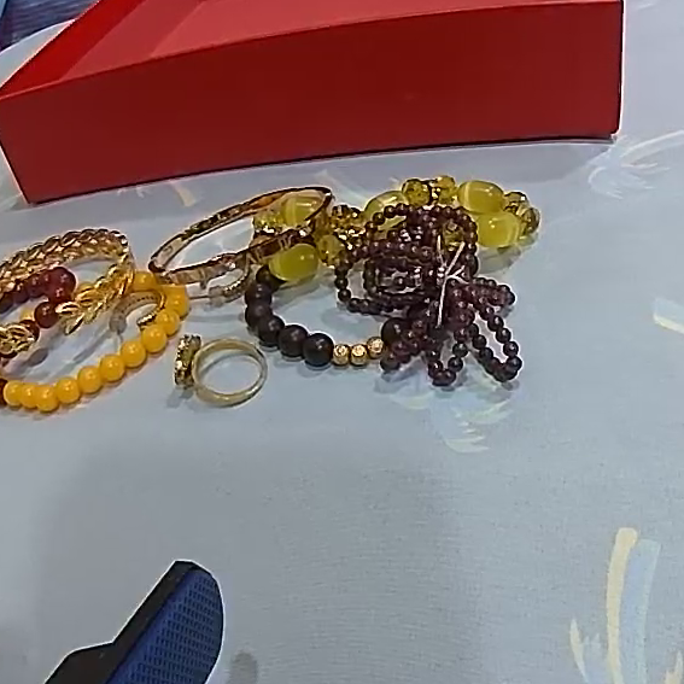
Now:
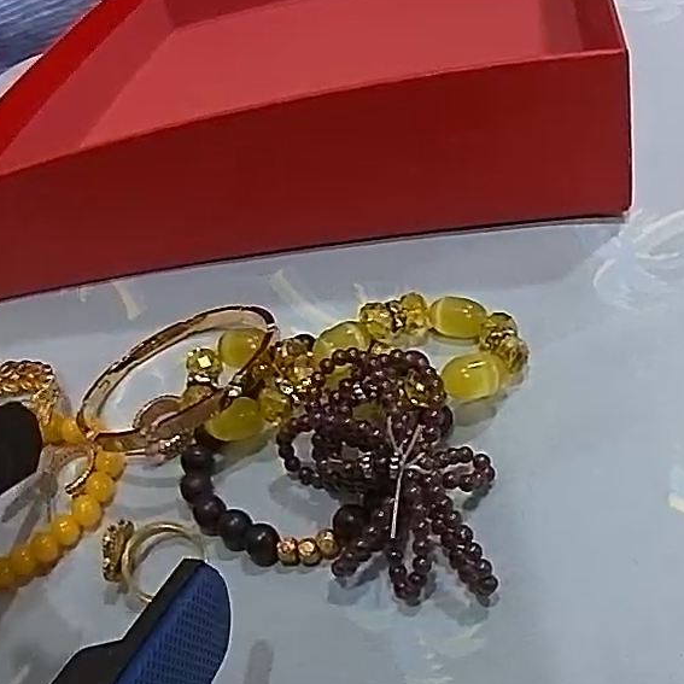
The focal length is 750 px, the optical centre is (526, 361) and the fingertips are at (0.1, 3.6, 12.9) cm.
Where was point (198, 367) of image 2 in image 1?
[264, 222]
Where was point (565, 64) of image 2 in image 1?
[569, 8]
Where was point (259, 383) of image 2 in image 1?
[320, 231]
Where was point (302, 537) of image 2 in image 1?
[354, 343]
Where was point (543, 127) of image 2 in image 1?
[548, 59]
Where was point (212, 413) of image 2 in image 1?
[278, 251]
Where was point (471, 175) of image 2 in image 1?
[490, 95]
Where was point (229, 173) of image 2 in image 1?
[291, 83]
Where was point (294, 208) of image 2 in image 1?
[341, 116]
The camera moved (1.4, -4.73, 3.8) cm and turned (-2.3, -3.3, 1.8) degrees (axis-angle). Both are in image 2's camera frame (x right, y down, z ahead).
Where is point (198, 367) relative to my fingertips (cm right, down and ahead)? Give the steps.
Match in image 1: (264, 222)
Lens distortion: large, but it mostly cancels out here
Without the rotation = (264, 222) rotated by (2.3, 3.3, -1.8) degrees = (305, 201)
Parallax in y = 201 − 367 = -166 px
Pixels from centre = 201 − 361 = -160 px
Depth = (focal length × move down − pixels from centre × move ahead) ÷ parallax = (750 × (-4.73) − (-160) × 3.8) ÷ (-166) = (-3547.5 − (-608)) ÷ (-166) = -2939.5 ÷ (-166) = 17.7 cm
Right of the camera ≈ -8.3 cm
Down from the camera ≈ 0.1 cm
From the fingertips = (right, down, depth) − fingertips = (-8.3, 0.1, 17.7) − (0.1, 3.6, 12.9) = (-8.4, -3.5, 4.8) cm
Between the fingers? no
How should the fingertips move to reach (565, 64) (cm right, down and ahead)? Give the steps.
Match in image 1: (569, 8)
Lens distortion: too large to triangulate
Depth ≈ 17.0 cm
Right of the camera ≈ 0.9 cm
Down from the camera ≈ -7.1 cm
From the fingertips = (right, down, depth) − fingertips = (0.9, -7.1, 17.0) − (0.1, 3.6, 12.9) = (0.8, -10.7, 4.1) cm
Between the fingers? no
